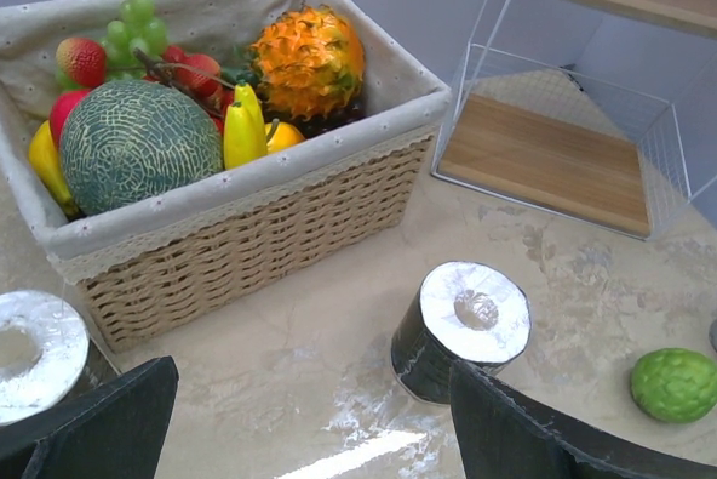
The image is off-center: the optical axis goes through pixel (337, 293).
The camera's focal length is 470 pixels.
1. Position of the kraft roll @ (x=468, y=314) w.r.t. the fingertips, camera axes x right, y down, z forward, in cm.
(11.7, -0.7, 24.4)
